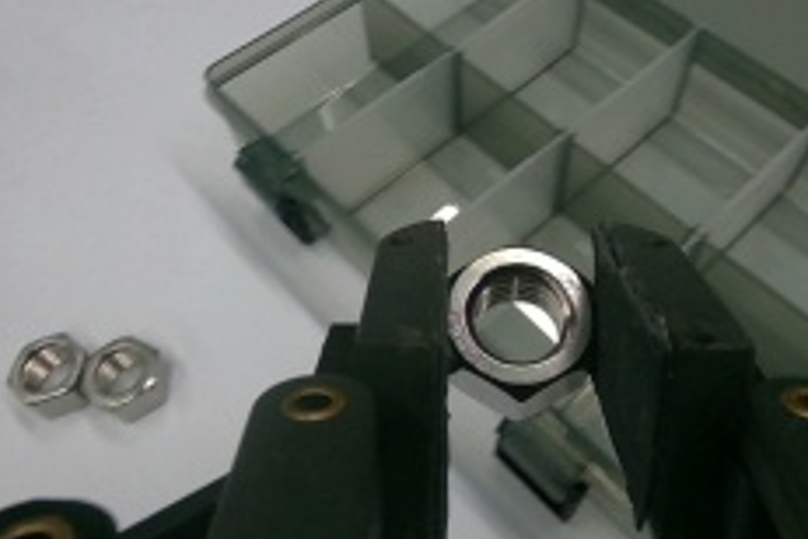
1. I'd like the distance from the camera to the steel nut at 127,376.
0.221m
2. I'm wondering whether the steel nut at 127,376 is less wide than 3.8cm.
yes
